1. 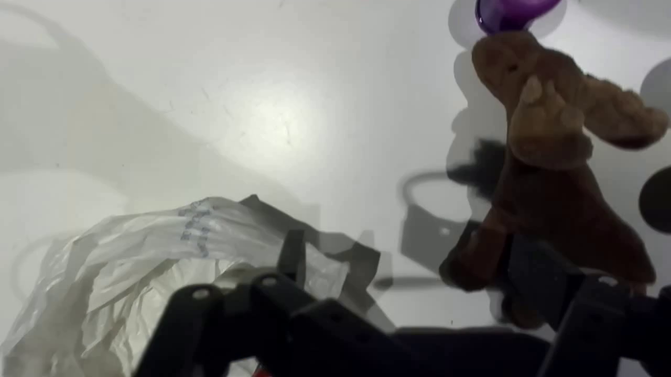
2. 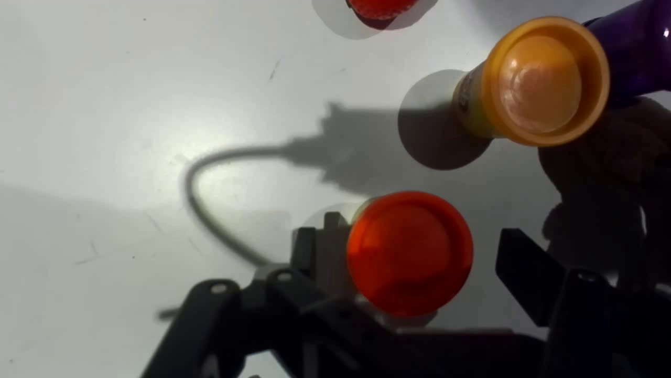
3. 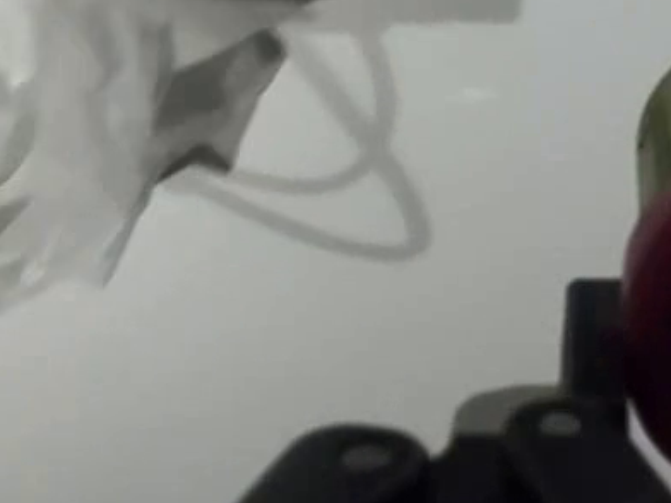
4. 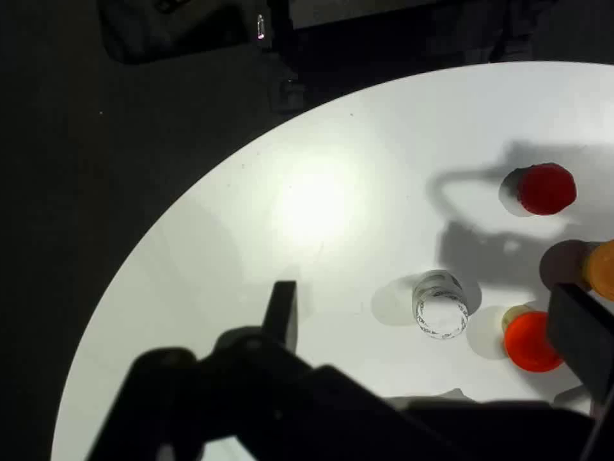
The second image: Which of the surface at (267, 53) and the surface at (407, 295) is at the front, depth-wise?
The surface at (407, 295)
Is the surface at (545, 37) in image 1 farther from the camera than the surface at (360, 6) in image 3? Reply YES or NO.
NO
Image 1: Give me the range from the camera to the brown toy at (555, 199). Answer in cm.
Around 23.8 centimeters
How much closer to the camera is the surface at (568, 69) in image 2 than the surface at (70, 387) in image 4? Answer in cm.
39.8 centimeters
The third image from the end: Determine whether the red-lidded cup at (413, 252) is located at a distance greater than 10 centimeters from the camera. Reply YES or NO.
YES
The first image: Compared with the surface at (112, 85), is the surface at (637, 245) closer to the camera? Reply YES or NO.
YES
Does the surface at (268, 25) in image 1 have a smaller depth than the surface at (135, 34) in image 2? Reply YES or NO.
NO
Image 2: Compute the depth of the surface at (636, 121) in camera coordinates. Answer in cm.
Around 18.1 centimeters
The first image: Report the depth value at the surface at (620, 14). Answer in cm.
Around 28.6 centimeters
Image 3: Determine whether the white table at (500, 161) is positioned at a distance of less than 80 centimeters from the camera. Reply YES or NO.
YES
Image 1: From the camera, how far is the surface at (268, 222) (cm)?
Around 33.1 centimeters
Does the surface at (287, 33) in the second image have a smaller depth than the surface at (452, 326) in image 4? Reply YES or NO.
YES
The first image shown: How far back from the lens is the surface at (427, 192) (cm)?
Around 32.2 centimeters
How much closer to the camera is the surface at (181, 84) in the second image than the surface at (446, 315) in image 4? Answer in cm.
18.2 centimeters
